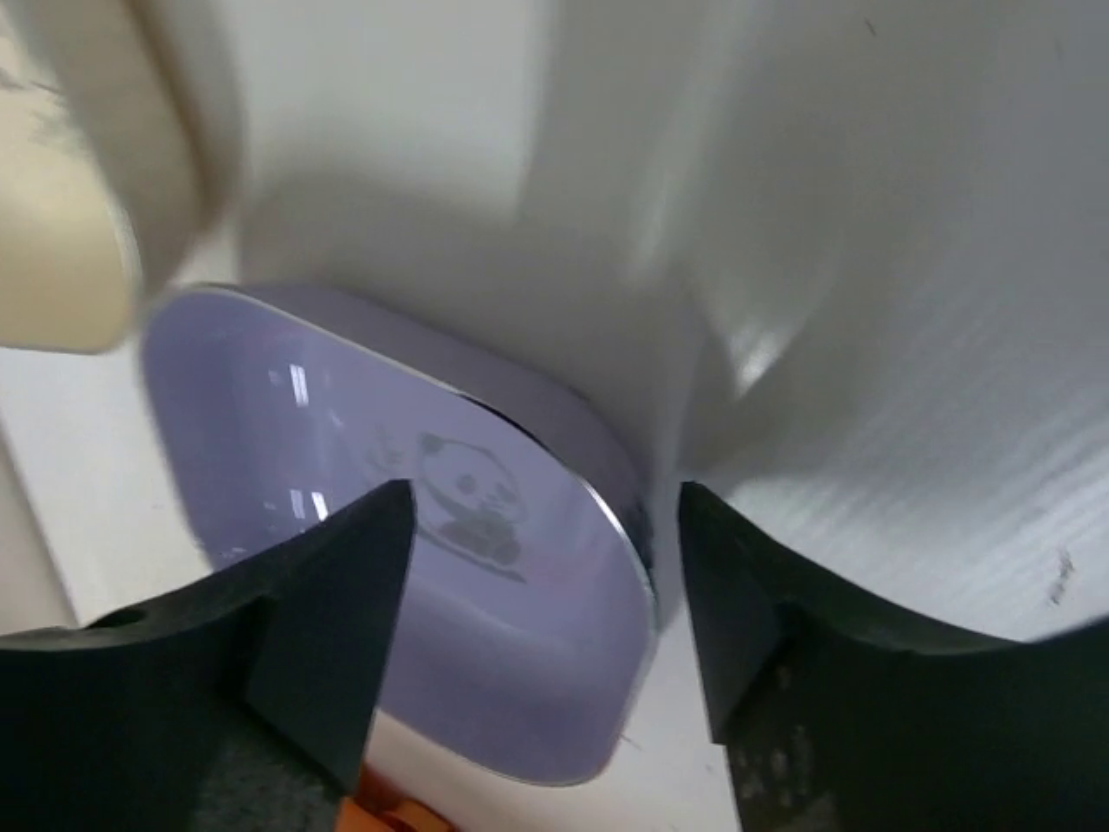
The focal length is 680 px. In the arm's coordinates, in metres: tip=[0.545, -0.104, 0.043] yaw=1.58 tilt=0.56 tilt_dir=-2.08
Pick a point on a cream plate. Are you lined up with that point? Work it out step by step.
Cream plate: at (70, 226)
Where the gripper would land: (583, 452)
Gap right in the picture ≈ -0.162 m
Gap up in the picture ≈ 0.032 m
Picture right, in the arm's axes = (cos(yaw), sin(yaw)) = (cos(1.58), sin(1.58)) = (-0.009, 1.000)
Picture up, in the arm's axes = (-sin(yaw), cos(yaw)) = (-1.000, -0.009)
Move = gap right * picture right + gap up * picture up = -0.162 * (-0.009, 1.000) + 0.032 * (-1.000, -0.009) = (-0.031, -0.162) m
New position = tip + move = (0.545, -0.104) + (-0.031, -0.162) = (0.514, -0.266) m
Length of the move = sqrt((-0.031)^2 + (-0.162)^2) = 0.165 m
Lined up (within 0.02 m)? 0.165 >= 0.02, so no
